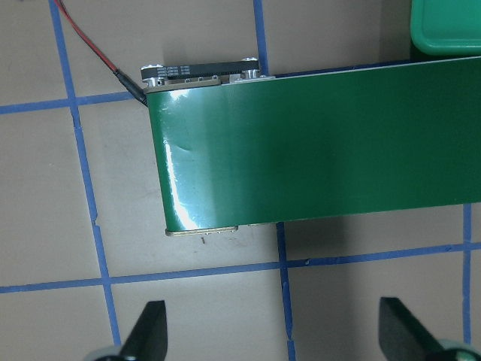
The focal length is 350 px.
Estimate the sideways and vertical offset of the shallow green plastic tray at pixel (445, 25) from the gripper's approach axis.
right: 221mm, up: 210mm
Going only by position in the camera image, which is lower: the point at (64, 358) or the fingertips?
the point at (64, 358)
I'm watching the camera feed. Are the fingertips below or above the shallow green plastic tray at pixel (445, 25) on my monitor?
below
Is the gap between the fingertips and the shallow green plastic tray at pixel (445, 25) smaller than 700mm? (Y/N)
Y
